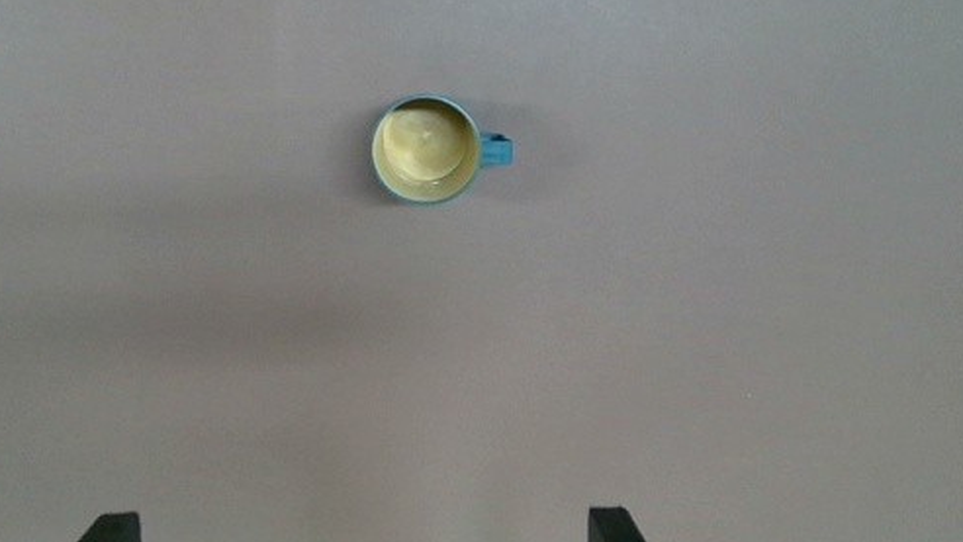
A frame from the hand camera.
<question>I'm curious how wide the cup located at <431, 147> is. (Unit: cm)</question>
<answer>Close to 8.9cm.</answer>
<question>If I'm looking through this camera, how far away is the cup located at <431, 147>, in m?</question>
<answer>That's 0.644m.</answer>
